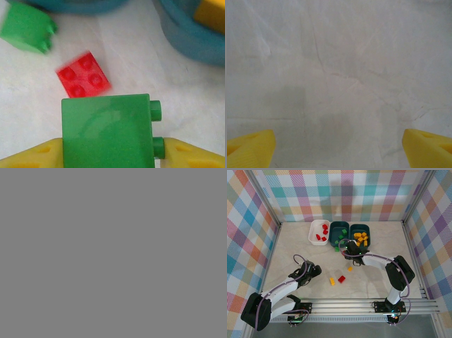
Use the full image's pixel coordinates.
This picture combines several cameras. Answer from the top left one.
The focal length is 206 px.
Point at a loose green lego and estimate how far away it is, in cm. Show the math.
Pixel: (26, 28)
Edge pixels: (19, 48), (38, 8)
Apparent span = sqrt((38 - 19)^2 + (48 - 8)^2) = 44 px
True span ≈ 3.8 cm
Distance from the camera = focal length * true span / apparent span = 206 * 3.8 / 44 = 17.8 cm
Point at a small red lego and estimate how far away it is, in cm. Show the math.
Pixel: (83, 74)
Edge pixels: (65, 89), (101, 69)
Apparent span = sqrt((101 - 65)^2 + (89 - 69)^2) = 41 px
True span ≈ 3.1 cm
Distance from the camera = focal length * true span / apparent span = 206 * 3.1 / 41 = 15.6 cm
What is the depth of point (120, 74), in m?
0.17
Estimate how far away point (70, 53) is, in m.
0.18
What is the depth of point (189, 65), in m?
0.17
